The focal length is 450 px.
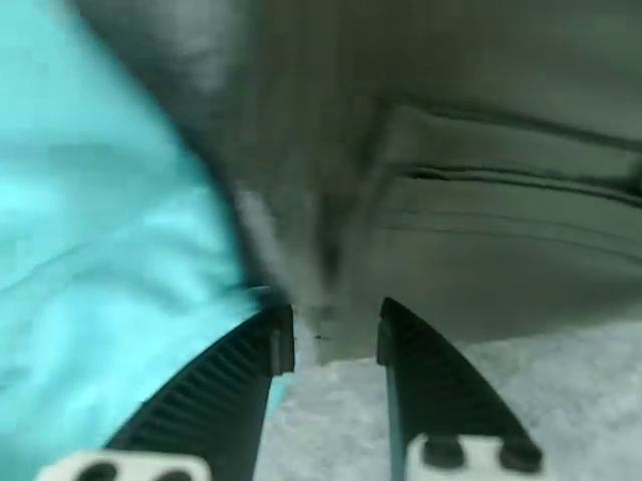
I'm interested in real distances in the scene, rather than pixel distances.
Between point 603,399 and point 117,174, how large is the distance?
20.9cm

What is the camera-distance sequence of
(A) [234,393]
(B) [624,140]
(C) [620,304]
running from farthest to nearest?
(C) [620,304]
(B) [624,140]
(A) [234,393]

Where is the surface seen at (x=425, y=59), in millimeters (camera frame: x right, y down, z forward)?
(31, -53, 132)

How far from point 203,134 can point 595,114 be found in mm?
121

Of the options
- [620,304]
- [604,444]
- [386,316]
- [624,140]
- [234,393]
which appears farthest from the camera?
[604,444]

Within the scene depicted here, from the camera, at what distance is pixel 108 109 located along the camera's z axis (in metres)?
0.10

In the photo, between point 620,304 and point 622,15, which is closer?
point 622,15

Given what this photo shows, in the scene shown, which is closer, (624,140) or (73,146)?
(73,146)

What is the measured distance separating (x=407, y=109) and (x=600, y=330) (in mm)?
120

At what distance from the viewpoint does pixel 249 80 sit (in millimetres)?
131

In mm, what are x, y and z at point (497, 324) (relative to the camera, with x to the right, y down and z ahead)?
(67, 31, 172)

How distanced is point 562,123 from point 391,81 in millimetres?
56

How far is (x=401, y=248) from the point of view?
0.15 meters

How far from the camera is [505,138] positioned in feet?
0.47

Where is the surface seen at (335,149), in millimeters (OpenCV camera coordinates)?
(5, -27, 134)

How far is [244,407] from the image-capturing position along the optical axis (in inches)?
3.59

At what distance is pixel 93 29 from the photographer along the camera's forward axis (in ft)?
0.41

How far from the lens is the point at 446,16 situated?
0.13 meters

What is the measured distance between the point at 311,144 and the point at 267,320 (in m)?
0.05

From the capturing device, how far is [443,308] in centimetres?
16.2

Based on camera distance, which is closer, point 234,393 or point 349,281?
point 234,393

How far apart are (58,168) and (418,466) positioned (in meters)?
0.09

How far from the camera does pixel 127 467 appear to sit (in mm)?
72
